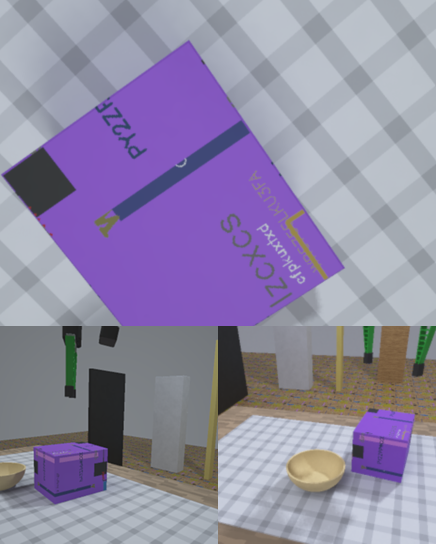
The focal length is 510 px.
The camera is separated from the box seen at <174, 213> by 8 inches.
Between the spot at pixel <78, 153> and the spot at pixel <4, 187>, the lens is nearest to the spot at pixel <78, 153>.
In this image, the depth of the spot at pixel <285, 76> is roughly 11 inches.
